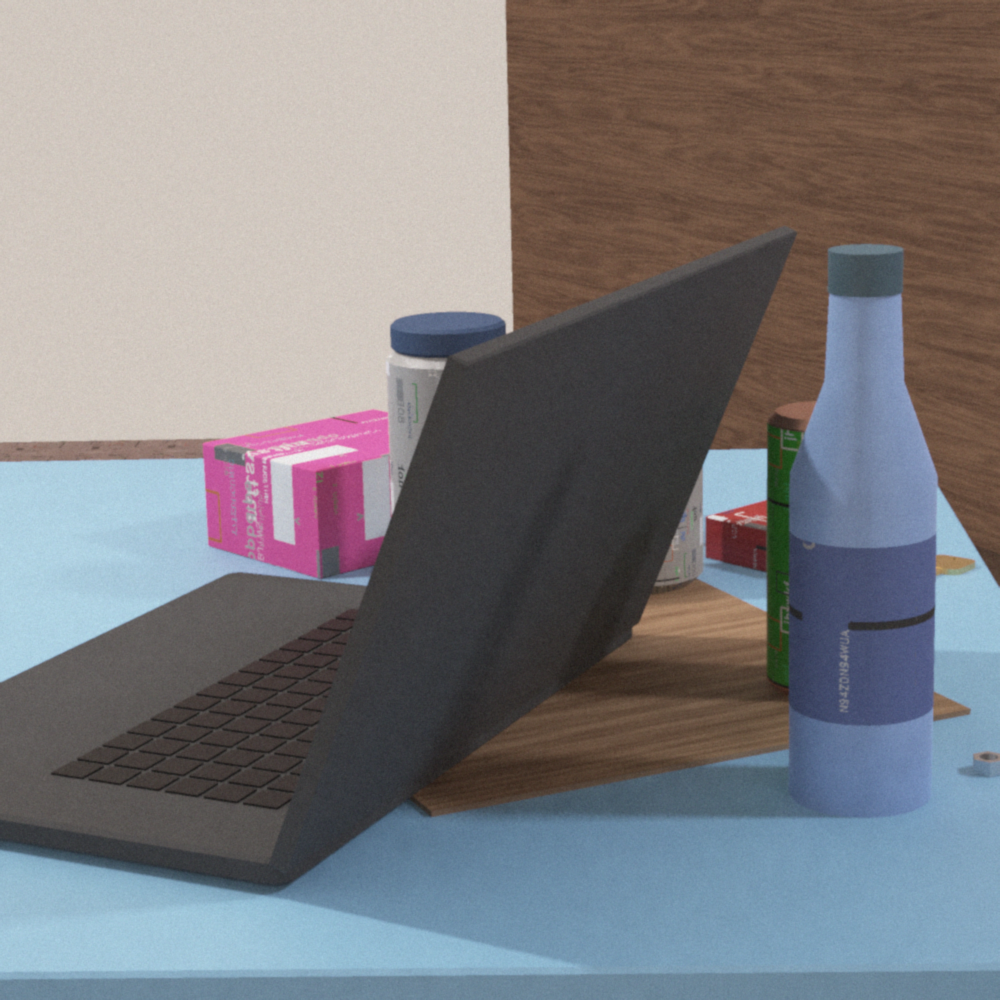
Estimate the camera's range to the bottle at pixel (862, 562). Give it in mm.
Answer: about 980 mm
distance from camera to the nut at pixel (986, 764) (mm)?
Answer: about 1047 mm
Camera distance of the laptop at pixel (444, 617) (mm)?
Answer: about 962 mm
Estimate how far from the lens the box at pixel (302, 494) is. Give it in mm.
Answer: about 1379 mm
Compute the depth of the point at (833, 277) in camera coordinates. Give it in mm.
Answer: about 976 mm
